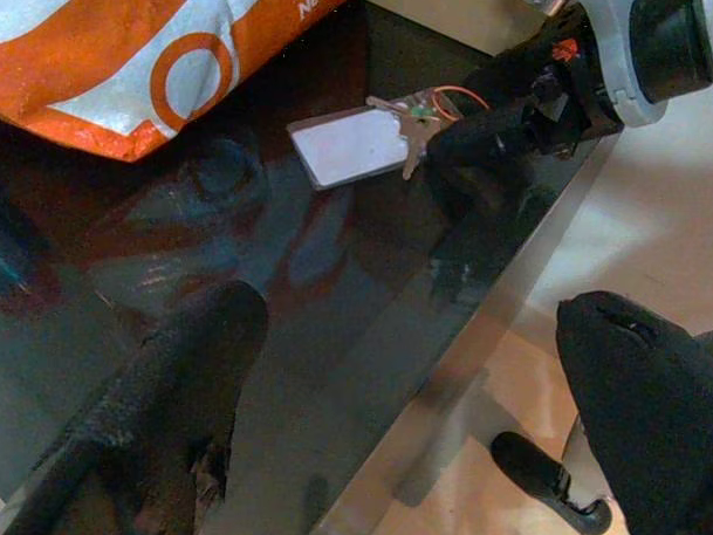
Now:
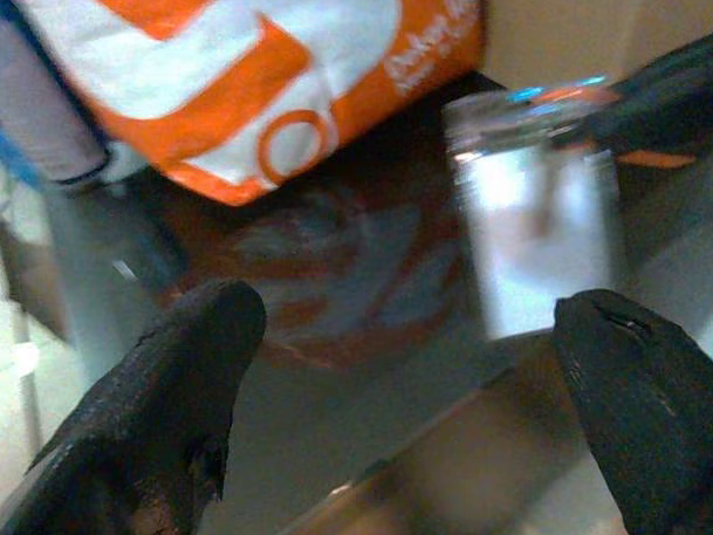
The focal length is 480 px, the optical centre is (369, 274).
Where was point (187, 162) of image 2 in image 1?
[52, 107]
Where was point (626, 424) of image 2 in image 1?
on the gripper
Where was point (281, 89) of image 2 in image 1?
[173, 5]
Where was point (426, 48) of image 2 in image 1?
out of view
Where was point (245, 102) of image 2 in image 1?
[130, 21]
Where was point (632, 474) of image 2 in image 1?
on the gripper
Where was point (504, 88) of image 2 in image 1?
[394, 10]
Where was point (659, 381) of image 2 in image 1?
on the gripper
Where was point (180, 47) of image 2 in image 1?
out of view
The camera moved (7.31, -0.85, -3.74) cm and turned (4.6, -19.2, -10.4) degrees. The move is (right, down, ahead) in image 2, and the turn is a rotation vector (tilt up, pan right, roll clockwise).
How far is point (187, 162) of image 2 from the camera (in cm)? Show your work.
In image 1: (52, 107)
Lens distortion: small
With the camera's turn undone = (52, 107) rotated by (-4.6, 19.2, 10.4) degrees = (276, 135)
Parallax in x = 276 - 187 = 89 px
Pixels from centre = 276 - 369 = -93 px
Depth = (focal length * move right - pixels from centre * move ahead) / parallax = (480 * 7.31 - (-93) * (-3.74)) / 89 = (3508.8 - 347.82) / 89 = 3160.98 / 89 = 35.5 cm
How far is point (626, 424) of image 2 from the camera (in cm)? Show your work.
In image 1: it moves with the camera, so can't triangulate
Depth ≈ 7.4 cm
